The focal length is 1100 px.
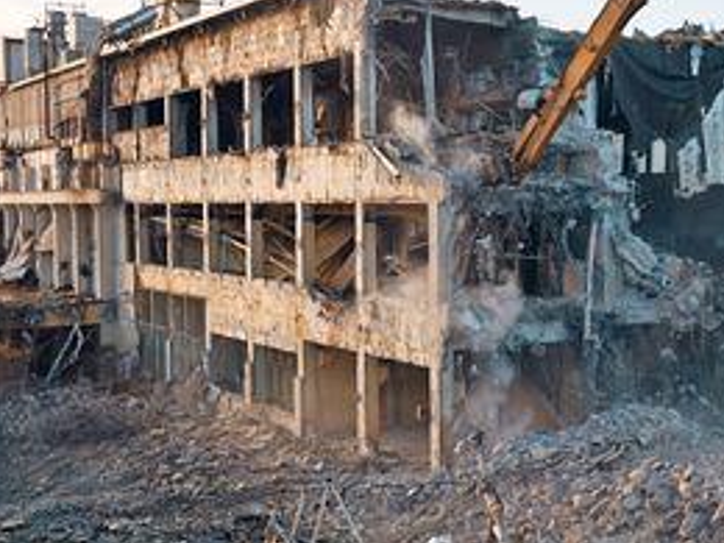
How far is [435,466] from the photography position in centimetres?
1559

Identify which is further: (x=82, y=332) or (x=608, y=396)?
(x=82, y=332)

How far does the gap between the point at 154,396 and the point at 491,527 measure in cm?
1413

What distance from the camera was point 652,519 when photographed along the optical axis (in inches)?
467

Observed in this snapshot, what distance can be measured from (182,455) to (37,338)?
10016 millimetres

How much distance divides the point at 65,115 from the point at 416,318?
59.6ft

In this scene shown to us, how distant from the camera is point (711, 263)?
20.1m

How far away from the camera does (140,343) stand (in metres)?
26.7

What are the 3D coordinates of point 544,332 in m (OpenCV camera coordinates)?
(2.66, 0.89, 15.95)

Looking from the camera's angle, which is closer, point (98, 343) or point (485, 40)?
point (485, 40)

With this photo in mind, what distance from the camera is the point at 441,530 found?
12.8m

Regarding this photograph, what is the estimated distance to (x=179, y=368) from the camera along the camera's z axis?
965 inches

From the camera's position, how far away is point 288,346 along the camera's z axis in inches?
782

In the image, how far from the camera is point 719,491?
12.1 meters

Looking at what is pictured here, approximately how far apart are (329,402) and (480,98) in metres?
6.14

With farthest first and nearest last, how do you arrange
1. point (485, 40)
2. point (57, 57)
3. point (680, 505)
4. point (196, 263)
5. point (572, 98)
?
point (57, 57)
point (196, 263)
point (485, 40)
point (572, 98)
point (680, 505)

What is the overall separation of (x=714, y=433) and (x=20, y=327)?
1621 centimetres

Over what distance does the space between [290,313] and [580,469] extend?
719cm

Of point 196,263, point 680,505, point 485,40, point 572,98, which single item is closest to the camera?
point 680,505

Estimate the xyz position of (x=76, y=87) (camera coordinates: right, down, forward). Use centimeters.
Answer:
(-775, -500, 2987)

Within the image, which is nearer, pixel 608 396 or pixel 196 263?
pixel 608 396

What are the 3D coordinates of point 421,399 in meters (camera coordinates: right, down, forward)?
(1.03, 2.20, 18.92)

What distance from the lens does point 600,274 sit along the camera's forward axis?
1646cm
